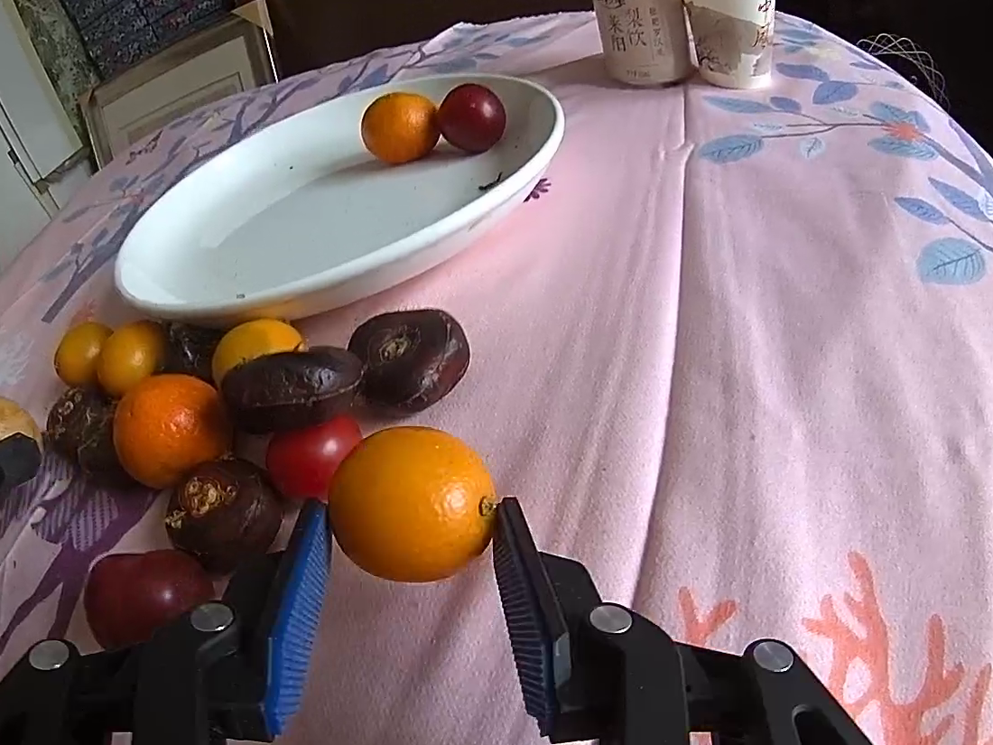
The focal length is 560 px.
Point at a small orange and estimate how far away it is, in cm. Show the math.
Pixel: (412, 498)
Opposite edges: (329, 504), (495, 504)
Apparent span = 495 - 329 = 166 px
Actual span: about 3.6 cm
Distance from the camera = focal length * actual span / apparent span = 560 * 3.6 / 166 = 12.1 cm
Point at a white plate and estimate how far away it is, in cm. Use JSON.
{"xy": [292, 224], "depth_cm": 30.6}
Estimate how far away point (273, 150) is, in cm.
37.2
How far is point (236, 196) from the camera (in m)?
0.356
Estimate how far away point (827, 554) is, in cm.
10.7
